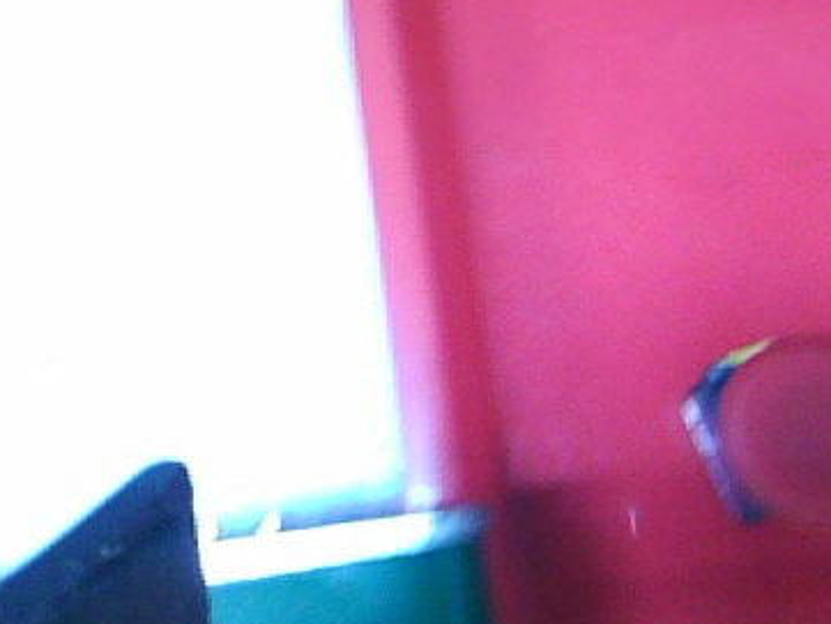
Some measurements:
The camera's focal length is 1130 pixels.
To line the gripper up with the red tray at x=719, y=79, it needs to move 4.7 centimetres to the right.
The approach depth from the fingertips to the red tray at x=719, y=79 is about 21.7 centimetres.
